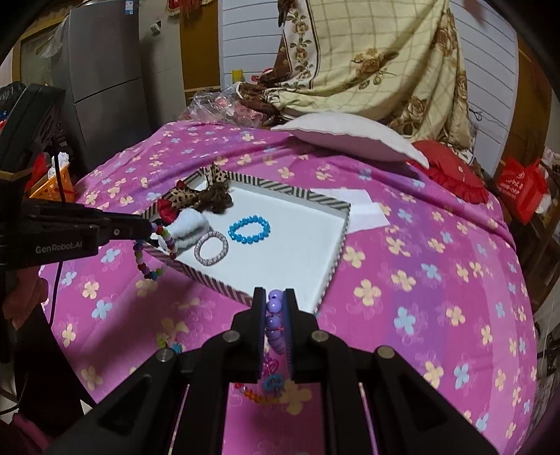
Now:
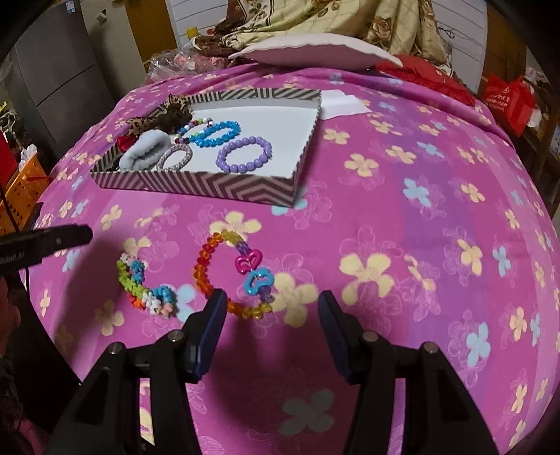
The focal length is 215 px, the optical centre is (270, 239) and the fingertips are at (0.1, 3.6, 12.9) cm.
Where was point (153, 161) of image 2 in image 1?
[190, 243]
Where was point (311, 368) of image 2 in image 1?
[298, 439]
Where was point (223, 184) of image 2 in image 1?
[248, 298]
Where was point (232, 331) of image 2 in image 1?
[250, 411]
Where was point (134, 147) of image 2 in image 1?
[175, 227]
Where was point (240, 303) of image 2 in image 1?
[259, 395]
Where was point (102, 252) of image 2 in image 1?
[138, 318]
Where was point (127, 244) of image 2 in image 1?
[165, 323]
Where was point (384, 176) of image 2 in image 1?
[383, 305]
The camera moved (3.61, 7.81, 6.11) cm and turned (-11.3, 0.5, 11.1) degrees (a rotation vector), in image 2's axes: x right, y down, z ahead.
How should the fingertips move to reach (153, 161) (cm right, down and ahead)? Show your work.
Same point in image 1: (190, 243)
Lens distortion: too large to triangulate
Depth ≈ 26.0 cm
Right of the camera ≈ -16.8 cm
Down from the camera ≈ -11.1 cm
Offset = (right, down, depth) - fingertips = (-16.8, -11.1, 26.0) - (0.1, 3.6, 12.9) = (-16.9, -14.7, 13.1) cm
If I closed now, would that point be between the fingertips? no
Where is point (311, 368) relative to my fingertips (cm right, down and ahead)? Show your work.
Same point in image 1: (298, 439)
Lens distortion: too large to triangulate
Depth ≈ 12.2 cm
Right of the camera ≈ 2.7 cm
Down from the camera ≈ 8.6 cm
Offset = (right, down, depth) - fingertips = (2.7, 8.6, 12.2) - (0.1, 3.6, 12.9) = (2.6, 5.0, -0.7) cm
If I closed now, would that point be between the fingertips? no
